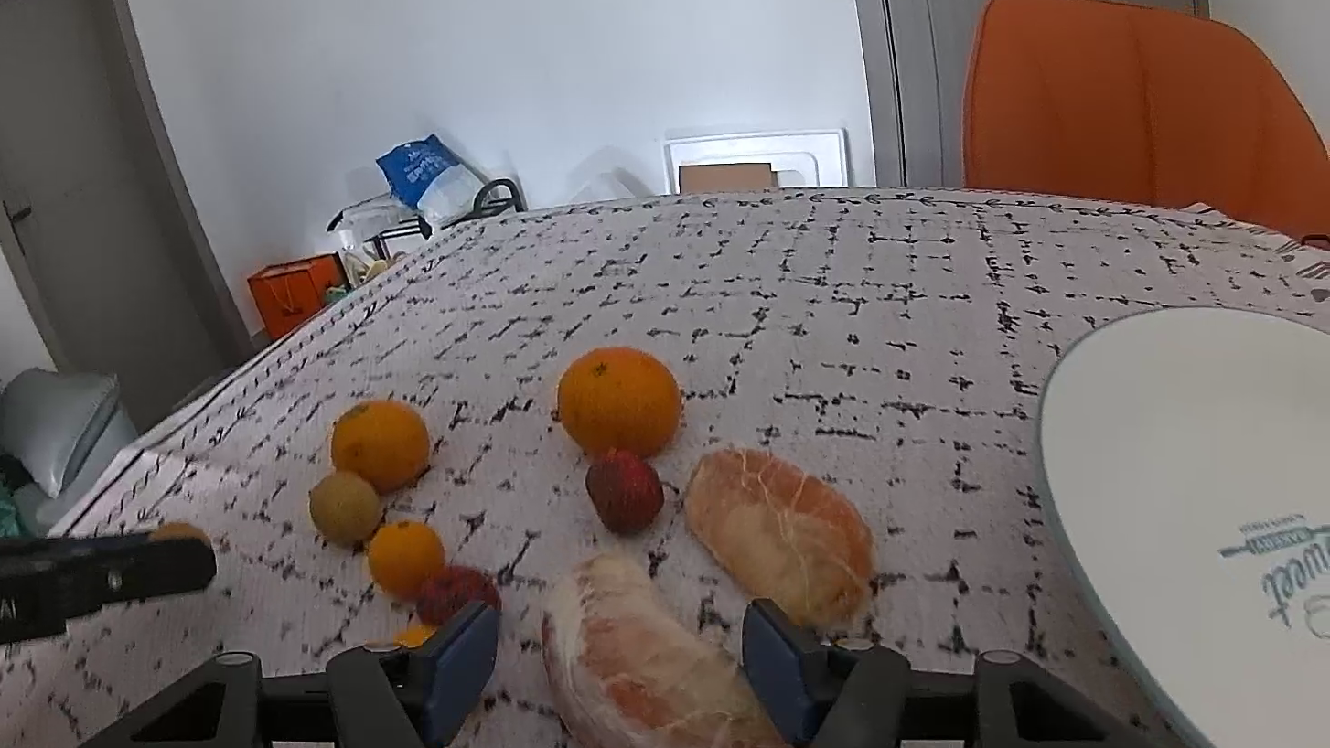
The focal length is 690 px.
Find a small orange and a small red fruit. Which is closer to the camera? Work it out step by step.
Small orange: at (381, 441), depth ≈ 24.3 cm
Small red fruit: at (626, 490), depth ≈ 20.1 cm
Compare the depths: 20.1 < 24.3
Closer to the camera: small red fruit
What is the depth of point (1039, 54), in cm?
48.9
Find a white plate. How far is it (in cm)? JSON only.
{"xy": [1185, 424], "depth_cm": 16.4}
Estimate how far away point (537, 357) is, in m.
0.31
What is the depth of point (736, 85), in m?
1.48
